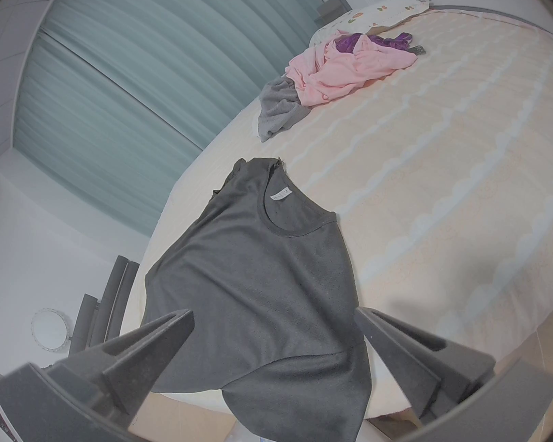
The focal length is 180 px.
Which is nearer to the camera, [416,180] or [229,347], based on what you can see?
[416,180]

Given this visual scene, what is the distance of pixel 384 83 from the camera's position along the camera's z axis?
25.8 cm

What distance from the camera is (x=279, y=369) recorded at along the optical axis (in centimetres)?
13.5

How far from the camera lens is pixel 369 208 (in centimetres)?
17.5

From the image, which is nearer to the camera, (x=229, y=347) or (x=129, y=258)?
(x=229, y=347)

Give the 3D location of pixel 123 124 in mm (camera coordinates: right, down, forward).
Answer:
(-1466, -948, 1231)

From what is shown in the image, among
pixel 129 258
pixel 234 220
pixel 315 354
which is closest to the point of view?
pixel 315 354

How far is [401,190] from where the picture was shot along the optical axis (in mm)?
159

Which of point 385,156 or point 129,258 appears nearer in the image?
point 385,156

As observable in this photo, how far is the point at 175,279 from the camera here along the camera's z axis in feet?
1.286

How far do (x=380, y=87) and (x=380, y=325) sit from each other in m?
0.387

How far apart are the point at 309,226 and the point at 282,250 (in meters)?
0.044

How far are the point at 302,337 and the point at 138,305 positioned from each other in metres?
0.726

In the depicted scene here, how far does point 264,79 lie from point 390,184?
5.126 feet

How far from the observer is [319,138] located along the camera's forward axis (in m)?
0.300

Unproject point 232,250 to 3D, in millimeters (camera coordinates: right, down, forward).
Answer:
(-72, 49, 288)

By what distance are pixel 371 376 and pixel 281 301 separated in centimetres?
10.9

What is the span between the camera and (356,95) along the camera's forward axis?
0.296 m

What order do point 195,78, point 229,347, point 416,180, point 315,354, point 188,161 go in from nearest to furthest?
point 315,354, point 416,180, point 229,347, point 195,78, point 188,161

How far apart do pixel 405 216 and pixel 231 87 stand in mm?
1626

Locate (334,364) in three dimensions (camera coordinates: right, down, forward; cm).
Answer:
(4.7, 11.2, 11.2)

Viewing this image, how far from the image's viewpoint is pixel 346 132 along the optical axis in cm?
26.2

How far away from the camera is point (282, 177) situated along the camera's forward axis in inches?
11.62
